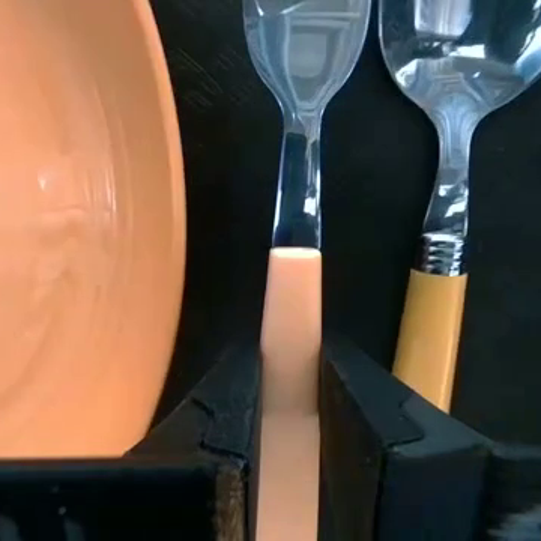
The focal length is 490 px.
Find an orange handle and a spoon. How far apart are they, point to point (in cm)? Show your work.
Orange handle: at (426, 362), depth ~ 12.5 cm
Spoon: at (472, 50), depth ~ 10.9 cm
Gap across the image ~ 7.3 cm
Depth gap = 12.5 - 10.9 = 1.6 cm
Distance = sqrt(gap across the image**2 + depth gap**2) = sqrt(7.3**2 + 1.6**2) = 7.5 cm
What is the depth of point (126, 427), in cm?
11.6
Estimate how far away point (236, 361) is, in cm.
8.9
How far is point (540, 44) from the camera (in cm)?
10.6
